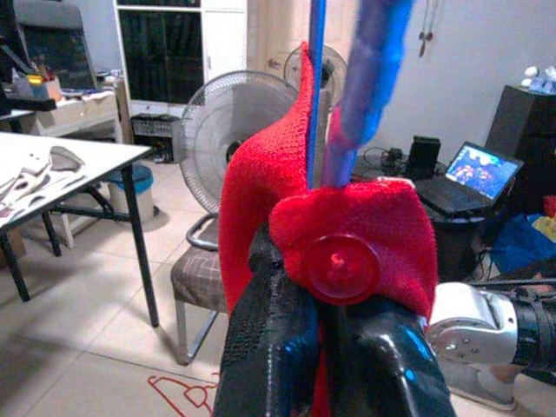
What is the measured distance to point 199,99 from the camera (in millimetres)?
1027

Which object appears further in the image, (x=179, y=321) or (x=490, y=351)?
(x=179, y=321)

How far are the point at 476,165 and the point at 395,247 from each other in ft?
5.179

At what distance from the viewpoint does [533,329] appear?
11.01 inches

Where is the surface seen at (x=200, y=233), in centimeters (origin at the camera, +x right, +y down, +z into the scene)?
(-28.2, 7.9, 123.6)

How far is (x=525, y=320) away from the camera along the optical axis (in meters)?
0.283

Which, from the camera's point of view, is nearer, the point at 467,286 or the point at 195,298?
the point at 467,286

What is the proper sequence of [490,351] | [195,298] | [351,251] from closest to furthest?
1. [351,251]
2. [490,351]
3. [195,298]

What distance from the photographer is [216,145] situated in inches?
42.51

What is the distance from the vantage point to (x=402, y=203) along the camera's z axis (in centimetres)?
6.2

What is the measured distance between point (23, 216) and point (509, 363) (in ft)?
2.736

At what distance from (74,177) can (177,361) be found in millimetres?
697

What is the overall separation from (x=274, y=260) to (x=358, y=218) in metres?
0.018

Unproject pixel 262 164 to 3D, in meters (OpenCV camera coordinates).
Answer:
(-0.004, -0.011, 0.088)

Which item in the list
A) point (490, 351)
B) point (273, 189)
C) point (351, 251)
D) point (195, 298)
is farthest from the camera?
point (195, 298)

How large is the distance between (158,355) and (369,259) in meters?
1.321

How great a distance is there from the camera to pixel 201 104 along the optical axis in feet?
3.385

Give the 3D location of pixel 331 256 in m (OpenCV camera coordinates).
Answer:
(0.009, 0.008, 0.059)

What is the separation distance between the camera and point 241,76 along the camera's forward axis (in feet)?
3.106

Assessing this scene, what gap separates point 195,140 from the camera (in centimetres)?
109.3

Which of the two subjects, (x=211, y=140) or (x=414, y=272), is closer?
(x=414, y=272)

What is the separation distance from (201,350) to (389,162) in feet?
3.641

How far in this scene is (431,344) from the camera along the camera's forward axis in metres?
0.291
